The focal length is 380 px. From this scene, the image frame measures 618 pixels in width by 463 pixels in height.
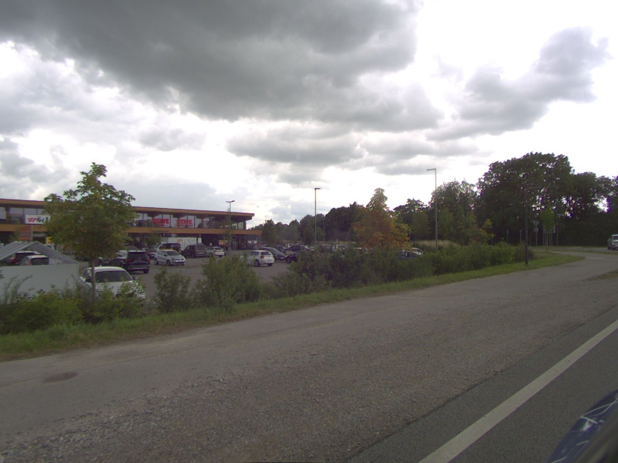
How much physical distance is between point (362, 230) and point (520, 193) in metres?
59.1

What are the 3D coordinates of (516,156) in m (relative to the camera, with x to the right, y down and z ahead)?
(39.43, -13.93, 75.84)

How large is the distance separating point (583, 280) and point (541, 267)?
22.1 feet

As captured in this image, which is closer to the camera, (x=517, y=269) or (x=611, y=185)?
(x=517, y=269)

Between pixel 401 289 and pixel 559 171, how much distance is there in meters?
76.0

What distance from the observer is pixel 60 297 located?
9368mm

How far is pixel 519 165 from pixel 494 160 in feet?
17.4

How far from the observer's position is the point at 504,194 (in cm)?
6942

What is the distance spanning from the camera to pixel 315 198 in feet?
150

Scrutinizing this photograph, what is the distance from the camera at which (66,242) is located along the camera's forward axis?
37.1 feet

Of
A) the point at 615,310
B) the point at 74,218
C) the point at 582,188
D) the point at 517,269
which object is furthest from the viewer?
the point at 582,188

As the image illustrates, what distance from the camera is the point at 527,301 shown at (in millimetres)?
9534

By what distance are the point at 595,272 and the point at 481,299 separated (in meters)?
10.1

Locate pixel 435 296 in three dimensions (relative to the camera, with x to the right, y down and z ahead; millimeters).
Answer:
(3349, 1668, 10450)

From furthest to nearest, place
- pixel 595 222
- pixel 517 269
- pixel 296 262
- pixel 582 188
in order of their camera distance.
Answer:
pixel 582 188
pixel 595 222
pixel 517 269
pixel 296 262

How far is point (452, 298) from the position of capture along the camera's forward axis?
10090 mm

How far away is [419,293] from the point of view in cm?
1120

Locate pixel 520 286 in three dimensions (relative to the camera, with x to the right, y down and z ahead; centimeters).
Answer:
(642, 163, 1219)

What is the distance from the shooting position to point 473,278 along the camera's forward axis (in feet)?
48.4

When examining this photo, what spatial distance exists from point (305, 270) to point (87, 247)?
354 inches

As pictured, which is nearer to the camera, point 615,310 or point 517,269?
point 615,310

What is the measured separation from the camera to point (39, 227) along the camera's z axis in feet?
34.4
